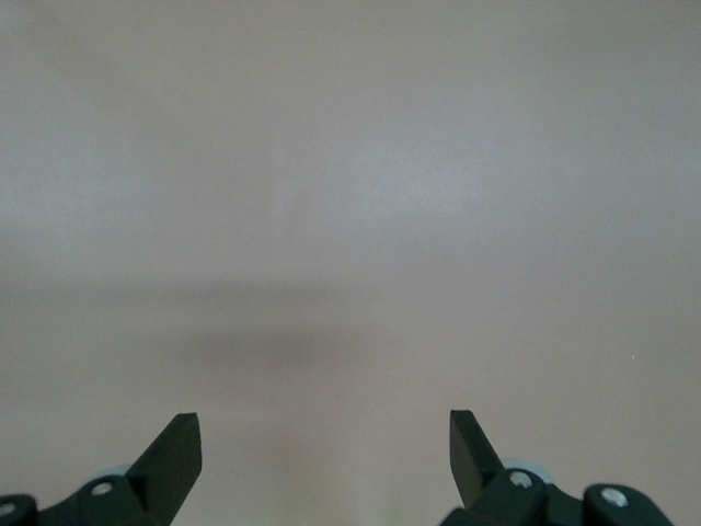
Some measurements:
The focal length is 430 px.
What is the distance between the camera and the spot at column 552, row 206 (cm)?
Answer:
roughly 64.4 cm
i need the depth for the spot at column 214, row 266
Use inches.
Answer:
roughly 26.1 in
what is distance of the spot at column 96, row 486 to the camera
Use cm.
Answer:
roughly 10.4 cm
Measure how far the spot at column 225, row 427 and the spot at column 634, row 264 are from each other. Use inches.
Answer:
roughly 27.6 in
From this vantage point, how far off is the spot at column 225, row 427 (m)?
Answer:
roughly 0.692 m
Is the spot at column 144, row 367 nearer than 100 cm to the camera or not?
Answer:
yes
